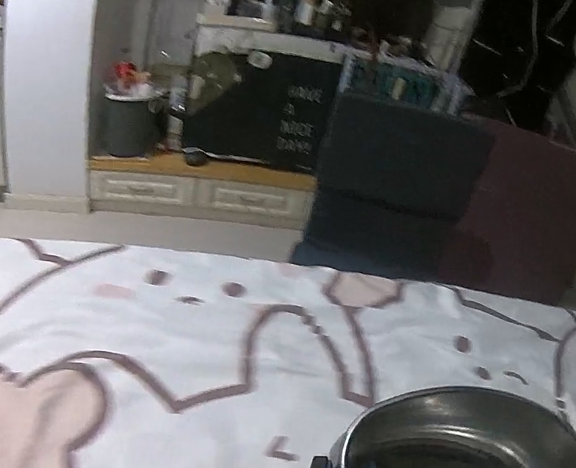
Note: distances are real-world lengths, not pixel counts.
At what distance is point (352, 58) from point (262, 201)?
759 mm

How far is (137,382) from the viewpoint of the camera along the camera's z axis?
0.410 metres

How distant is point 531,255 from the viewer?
2.090 m

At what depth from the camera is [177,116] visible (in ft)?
7.355

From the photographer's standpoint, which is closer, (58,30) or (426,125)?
(426,125)

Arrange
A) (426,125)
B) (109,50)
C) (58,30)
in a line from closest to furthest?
(426,125), (58,30), (109,50)

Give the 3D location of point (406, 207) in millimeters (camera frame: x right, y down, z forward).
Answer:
(300, -75, 1246)

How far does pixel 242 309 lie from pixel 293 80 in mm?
1716

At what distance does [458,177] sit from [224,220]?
4.362 feet

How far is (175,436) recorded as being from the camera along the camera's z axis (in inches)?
14.40

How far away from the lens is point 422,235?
4.216 ft

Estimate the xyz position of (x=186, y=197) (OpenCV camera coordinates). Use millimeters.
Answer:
(-465, -181, 2245)

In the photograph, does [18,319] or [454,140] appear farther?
[454,140]

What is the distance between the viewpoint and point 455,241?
1.986 meters

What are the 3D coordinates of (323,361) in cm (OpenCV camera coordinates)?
(3.4, 12.4, 46.8)

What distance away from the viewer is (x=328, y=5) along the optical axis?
1.931m

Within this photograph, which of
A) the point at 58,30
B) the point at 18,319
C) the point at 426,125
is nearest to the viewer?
the point at 18,319

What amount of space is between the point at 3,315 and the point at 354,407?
0.378 m

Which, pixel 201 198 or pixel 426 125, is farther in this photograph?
pixel 201 198

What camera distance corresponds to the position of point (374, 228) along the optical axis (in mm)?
1292

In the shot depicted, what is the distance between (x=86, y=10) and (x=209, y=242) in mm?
1190

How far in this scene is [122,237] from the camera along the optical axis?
6.887 feet

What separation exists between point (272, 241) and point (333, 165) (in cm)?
104.0
